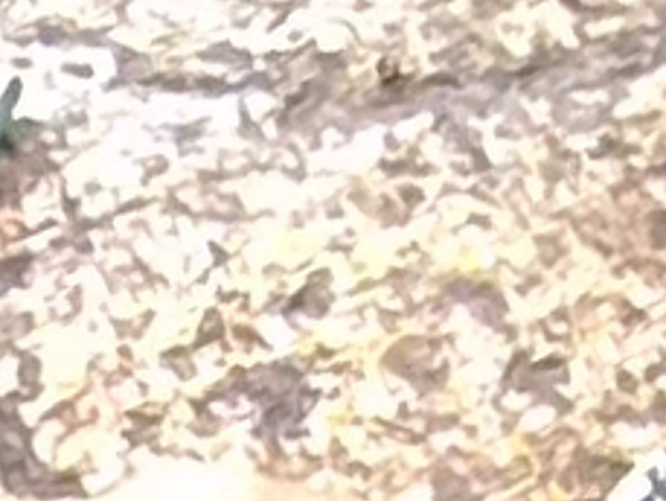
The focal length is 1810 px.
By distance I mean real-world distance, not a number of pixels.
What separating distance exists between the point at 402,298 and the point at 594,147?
12.0 centimetres

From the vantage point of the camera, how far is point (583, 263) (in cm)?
78.0

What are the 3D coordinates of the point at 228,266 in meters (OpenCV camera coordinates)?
(-0.044, 0.007, 0.790)

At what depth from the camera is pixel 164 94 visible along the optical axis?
33.36 inches

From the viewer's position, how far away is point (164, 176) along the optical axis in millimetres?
821

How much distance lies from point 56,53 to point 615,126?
0.859 ft

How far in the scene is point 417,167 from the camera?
0.815 metres

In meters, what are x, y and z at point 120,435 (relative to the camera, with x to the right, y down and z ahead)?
(-0.084, 0.074, 0.746)

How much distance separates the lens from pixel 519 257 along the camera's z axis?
783 mm

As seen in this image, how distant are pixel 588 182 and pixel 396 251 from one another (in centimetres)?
9.4

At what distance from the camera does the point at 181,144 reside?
2.729 ft

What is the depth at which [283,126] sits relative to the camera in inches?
32.84

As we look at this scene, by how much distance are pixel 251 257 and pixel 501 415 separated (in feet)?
0.433

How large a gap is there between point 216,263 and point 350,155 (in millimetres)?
81

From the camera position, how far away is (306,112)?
32.96 inches

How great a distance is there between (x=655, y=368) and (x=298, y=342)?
15.1 cm

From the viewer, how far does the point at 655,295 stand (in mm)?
771

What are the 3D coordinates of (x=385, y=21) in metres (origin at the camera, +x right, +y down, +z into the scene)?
(0.025, -0.109, 0.866)
